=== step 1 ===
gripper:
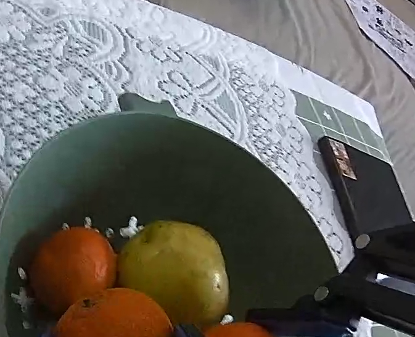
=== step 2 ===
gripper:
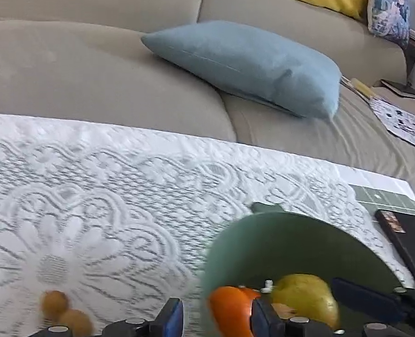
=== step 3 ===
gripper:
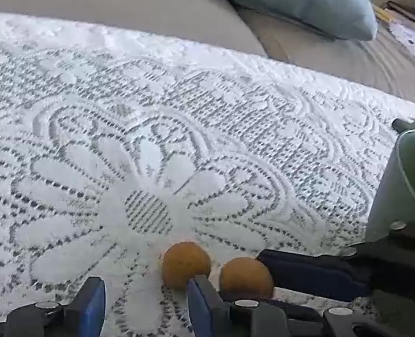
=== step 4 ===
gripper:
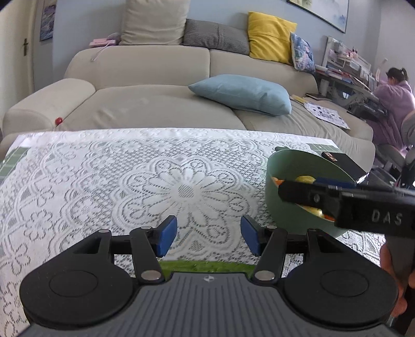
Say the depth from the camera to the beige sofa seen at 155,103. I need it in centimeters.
That's 70.7 centimetres.
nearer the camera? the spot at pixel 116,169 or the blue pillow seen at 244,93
Looks like the spot at pixel 116,169.
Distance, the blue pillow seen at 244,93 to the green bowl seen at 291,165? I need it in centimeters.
Looks like 50.8 centimetres.
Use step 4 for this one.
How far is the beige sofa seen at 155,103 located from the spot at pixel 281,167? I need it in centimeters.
The distance is about 56.0 centimetres.
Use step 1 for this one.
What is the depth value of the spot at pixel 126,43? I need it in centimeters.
I'd estimate 41.8 centimetres.
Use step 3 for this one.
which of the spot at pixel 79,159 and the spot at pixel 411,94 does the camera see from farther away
The more distant is the spot at pixel 411,94.
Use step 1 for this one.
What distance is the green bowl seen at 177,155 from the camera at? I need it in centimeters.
I'd estimate 26.3 centimetres.
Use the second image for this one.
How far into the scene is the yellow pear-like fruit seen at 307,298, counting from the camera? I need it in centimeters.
Its depth is about 26.5 centimetres.
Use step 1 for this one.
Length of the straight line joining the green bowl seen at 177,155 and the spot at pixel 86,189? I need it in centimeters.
5.5 centimetres
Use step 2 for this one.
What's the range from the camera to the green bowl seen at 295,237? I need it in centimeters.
Estimated at 32.0 centimetres.
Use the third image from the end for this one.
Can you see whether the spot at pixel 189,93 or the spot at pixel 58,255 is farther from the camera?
The spot at pixel 189,93, it's more distant.
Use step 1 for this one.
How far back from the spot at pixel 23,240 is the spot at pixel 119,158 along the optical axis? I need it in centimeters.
Close to 3.3 centimetres.
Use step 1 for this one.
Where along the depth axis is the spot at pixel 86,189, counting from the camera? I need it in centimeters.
It's 24.5 centimetres away.
